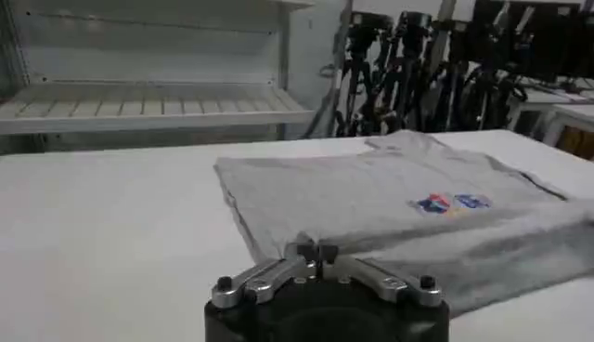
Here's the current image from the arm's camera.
Estimate the distance from the camera to the surface at x=67, y=155. Answer in cm. No need to be exact. Answer in a sentence. -> It's roughly 51 cm from the lens.
Does the surface at x=151, y=47 sit beyond the 200 cm mark from the camera? Write 1 for yes and 0 for no. -> 0
Tell me which of the surface at x=478, y=110 and the surface at x=102, y=289 is more distant from the lens. Answer in a sentence. -> The surface at x=478, y=110 is the more distant one.
How far does the surface at x=211, y=165 lie from the point of view of this shot (cm)? No need to be exact. Tell me briefly. -> Looks like 53 cm.
Depth reading at the surface at x=264, y=88 (cm)? No need to be exact. Tell me briefly. -> Roughly 126 cm from the viewpoint.
Give the depth of the surface at x=346, y=72 relative to the camera. Answer in cm. No need to be exact. Tell me briefly. -> Roughly 125 cm from the viewpoint.
How far from the surface at x=211, y=165 is the surface at x=151, y=47 (cm)? No need to be exact. Tell me briefly. -> Around 82 cm.
Tell me the distance between the surface at x=478, y=110 and the surface at x=102, y=289. Answer in cm. No need to be exact. Tell me briefly. -> Somewhere around 158 cm.
